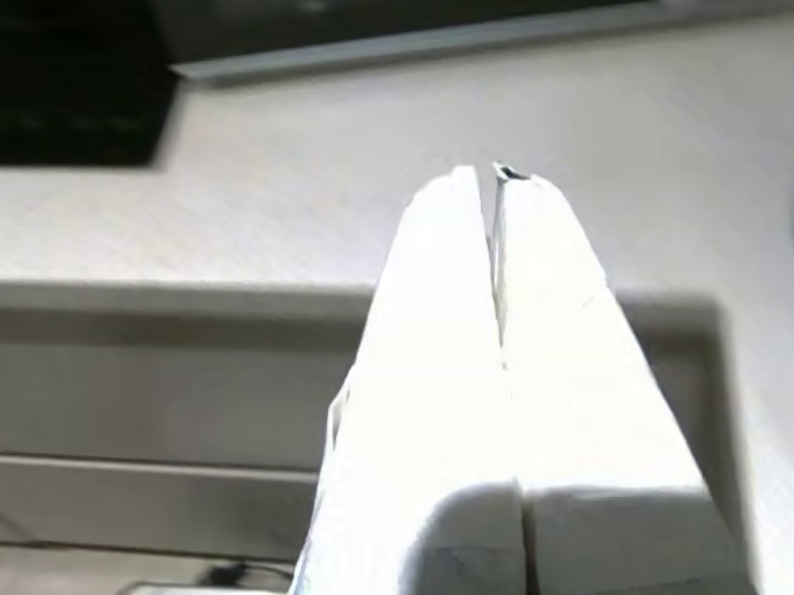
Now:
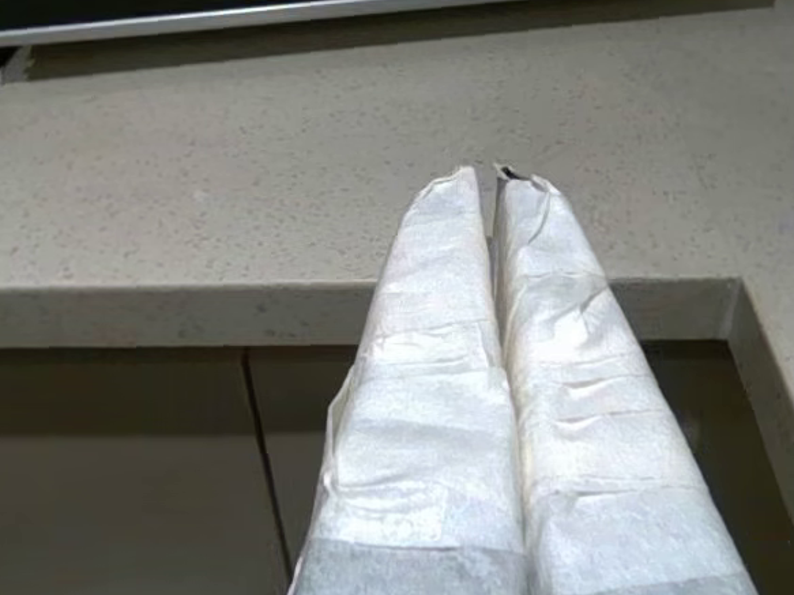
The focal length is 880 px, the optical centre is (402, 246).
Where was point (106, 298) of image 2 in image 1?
[290, 293]
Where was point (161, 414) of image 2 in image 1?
[320, 344]
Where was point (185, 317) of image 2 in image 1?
[341, 305]
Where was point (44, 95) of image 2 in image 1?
[226, 109]
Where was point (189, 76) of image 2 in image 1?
[332, 90]
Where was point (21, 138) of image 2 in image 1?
[215, 151]
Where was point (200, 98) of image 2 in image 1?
[341, 114]
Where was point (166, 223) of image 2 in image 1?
[325, 234]
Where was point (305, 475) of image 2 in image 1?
hidden
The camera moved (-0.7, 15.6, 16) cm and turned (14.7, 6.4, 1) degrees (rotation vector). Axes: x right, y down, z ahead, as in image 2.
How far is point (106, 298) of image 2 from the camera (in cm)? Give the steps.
Same point in image 1: (290, 293)
Lens distortion: small
With the camera's turn undone = (290, 293) rotated by (-14.7, -6.4, -1) degrees = (182, 535)
Disparity in y = 535 - 298 = 237 px
Pixels from centre = 535 - 246 = 289 px
Depth = (focal length × move down - pixels from centre × move ahead) / disparity = (880 × 15.6 - 289 × 16) / 237 = (13728 - 4624) / 237 = 9104 / 237 = 38.4 cm
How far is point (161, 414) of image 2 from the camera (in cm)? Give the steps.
Same point in image 1: (320, 344)
Lens distortion: small
With the camera's turn undone = (320, 344) rotated by (-14.7, -6.4, -1) degrees = (214, 591)
Disparity in y = 591 - 414 = 177 px
Pixels from centre = 591 - 246 = 345 px
Depth = (focal length × move down - pixels from centre × move ahead) / disparity = (880 × 15.6 - 345 × 16) / 177 = (13728 - 5520) / 177 = 8208 / 177 = 46.4 cm
